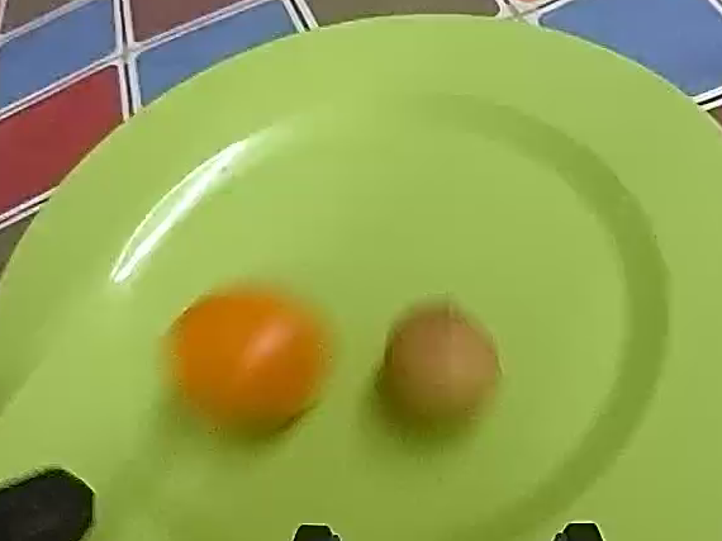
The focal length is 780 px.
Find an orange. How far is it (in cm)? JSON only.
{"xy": [247, 352], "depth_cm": 16.5}
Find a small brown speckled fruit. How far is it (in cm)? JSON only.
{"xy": [437, 375], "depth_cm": 16.8}
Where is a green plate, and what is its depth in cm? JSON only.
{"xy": [508, 170], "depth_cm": 22.5}
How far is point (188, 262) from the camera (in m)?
0.22
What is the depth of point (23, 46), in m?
0.33
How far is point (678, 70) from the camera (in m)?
0.25
